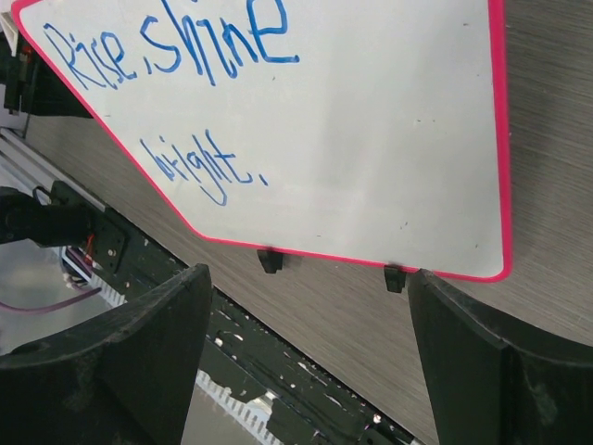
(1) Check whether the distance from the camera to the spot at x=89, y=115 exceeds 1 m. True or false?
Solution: false
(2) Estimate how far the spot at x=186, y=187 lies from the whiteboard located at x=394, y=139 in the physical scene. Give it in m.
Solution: 0.24 m
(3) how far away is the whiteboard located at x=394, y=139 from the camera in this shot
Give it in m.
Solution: 0.24 m
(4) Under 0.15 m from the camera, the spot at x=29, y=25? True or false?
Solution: false
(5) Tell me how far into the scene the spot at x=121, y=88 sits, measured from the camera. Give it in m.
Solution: 0.33 m
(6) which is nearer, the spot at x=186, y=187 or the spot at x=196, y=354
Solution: the spot at x=196, y=354
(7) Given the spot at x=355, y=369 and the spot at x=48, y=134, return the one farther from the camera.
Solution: the spot at x=48, y=134
